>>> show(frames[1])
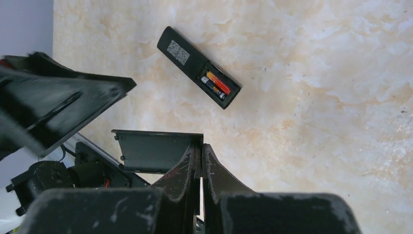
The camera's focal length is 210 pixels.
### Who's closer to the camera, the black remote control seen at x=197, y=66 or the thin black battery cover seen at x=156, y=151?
The thin black battery cover

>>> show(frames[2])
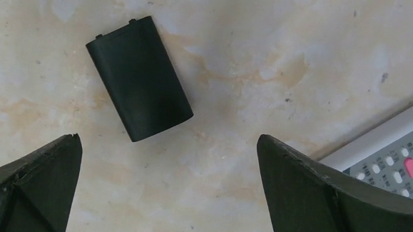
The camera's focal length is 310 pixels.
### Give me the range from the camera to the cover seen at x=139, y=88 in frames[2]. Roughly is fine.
Around 7 in

